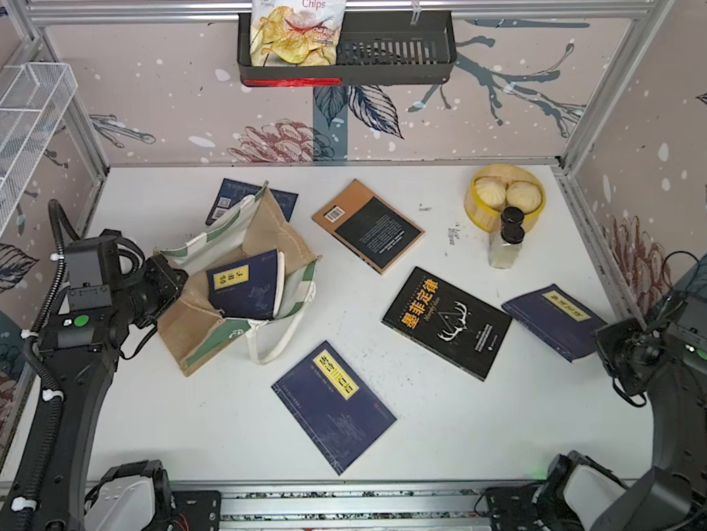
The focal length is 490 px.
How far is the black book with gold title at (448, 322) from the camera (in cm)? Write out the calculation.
Real size ≈ 21.1 cm
Opposite edges: (397, 294), (500, 349)
Apparent size = √((500 − 397)² + (349 − 294)²) = 117 px
Depth = focal length × real size ÷ apparent size = 490 × 21.1 ÷ 117 = 88.4 cm
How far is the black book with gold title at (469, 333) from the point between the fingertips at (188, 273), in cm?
53.0
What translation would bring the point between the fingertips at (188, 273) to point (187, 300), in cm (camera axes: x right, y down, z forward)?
1.1, 3.5, -4.8
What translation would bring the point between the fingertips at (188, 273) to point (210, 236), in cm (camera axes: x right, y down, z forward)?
3.6, -6.0, 0.5
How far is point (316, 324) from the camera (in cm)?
95.8
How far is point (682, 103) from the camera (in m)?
0.881
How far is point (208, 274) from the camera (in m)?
0.992
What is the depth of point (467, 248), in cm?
107.8
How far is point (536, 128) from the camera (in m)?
1.207
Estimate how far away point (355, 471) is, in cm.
79.4
